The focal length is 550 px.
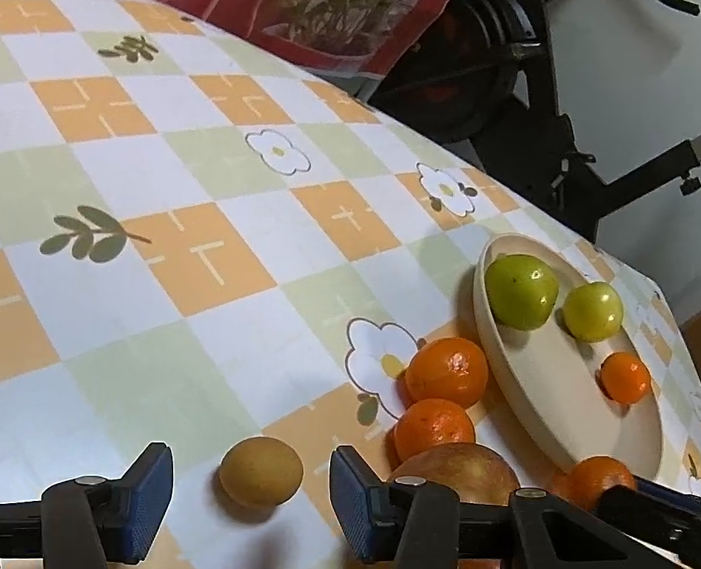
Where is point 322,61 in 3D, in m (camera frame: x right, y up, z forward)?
(-0.047, 0.491, 1.151)

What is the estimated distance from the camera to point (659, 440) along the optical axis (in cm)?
35.1

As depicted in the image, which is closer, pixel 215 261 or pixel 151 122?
pixel 215 261

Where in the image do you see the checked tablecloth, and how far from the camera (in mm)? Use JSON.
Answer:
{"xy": [1, 269], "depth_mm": 182}

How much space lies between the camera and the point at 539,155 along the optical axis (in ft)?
4.155

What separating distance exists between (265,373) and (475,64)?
1248 mm

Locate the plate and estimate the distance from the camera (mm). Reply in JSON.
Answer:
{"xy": [548, 388], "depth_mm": 338}

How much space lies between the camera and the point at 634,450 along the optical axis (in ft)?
1.144

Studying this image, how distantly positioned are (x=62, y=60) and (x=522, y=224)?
39.5 centimetres

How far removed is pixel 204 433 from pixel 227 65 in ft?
0.921

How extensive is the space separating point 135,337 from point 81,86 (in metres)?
0.165

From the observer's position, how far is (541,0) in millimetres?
1150

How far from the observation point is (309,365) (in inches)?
9.54

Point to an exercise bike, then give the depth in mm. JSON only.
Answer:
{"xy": [542, 147], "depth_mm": 1241}

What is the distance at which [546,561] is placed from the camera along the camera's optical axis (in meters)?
0.072

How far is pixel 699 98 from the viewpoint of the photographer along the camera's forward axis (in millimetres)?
1193

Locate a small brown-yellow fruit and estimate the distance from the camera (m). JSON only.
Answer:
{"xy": [260, 472], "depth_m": 0.170}

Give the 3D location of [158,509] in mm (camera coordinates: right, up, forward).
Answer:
(-45, -54, 119)

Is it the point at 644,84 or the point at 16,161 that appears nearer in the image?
the point at 16,161

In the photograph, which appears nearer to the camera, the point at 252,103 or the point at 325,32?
the point at 252,103

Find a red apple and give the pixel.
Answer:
[460, 478]

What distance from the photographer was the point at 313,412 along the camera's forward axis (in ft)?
0.749
